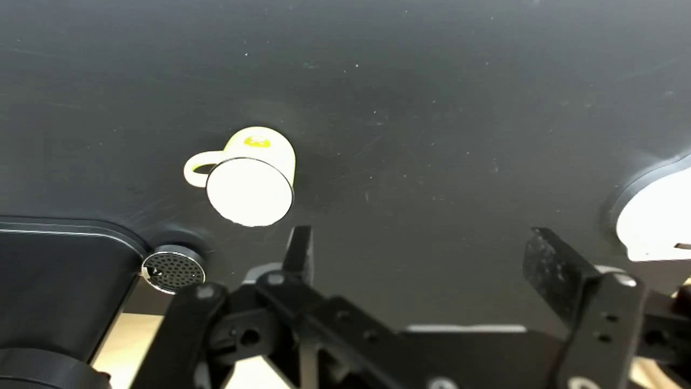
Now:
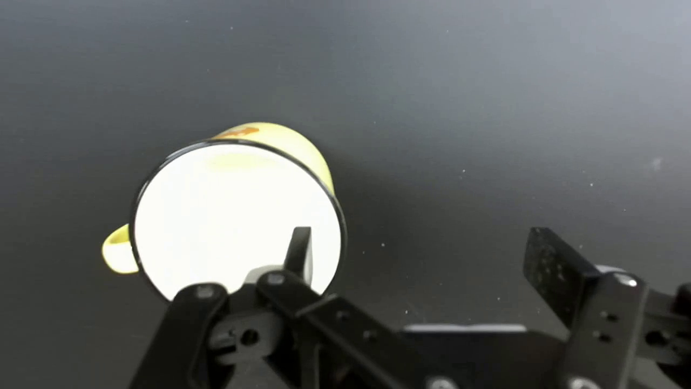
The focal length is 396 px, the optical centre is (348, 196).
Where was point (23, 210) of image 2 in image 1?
[136, 47]
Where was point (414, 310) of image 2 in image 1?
[380, 110]
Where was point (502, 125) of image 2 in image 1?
out of view
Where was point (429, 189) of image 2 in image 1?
[385, 24]
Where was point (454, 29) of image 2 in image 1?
out of view
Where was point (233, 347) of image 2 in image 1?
on the gripper
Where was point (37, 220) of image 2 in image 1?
[145, 54]
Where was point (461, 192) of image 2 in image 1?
[406, 26]
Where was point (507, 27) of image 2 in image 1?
out of view
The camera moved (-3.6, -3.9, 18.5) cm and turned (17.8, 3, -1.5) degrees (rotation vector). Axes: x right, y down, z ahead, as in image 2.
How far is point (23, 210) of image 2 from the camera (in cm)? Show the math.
Match in image 1: (136, 47)
Lens distortion: small
Without the rotation = (136, 47) rotated by (-17.8, -3, 1.5) degrees = (126, 169)
Parallax in x = 126 - 23 = 103 px
Pixels from centre = 126 - 348 = -222 px
Depth = (focal length * move right - pixels from centre * move ahead) / parallax = (396 * (-3.6) - (-222) * 18.5) / 103 = (-1425.6 - (-4107)) / 103 = 2681.4 / 103 = 26.0 cm
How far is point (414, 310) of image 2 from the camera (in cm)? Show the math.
Match in image 1: (380, 110)
Lens distortion: small
Without the rotation = (380, 110) rotated by (-17.8, -3, 1.5) degrees = (359, 235)
Parallax in y = 235 - 310 = -75 px
Pixels from centre = 235 - 196 = 39 px
Depth = (focal length * move down - pixels from centre * move ahead) / parallax = (396 * (-3.9) - 39 * 18.5) / (-75) = (-1544.4 - 721.5) / (-75) = -2265.9 / (-75) = 30.2 cm
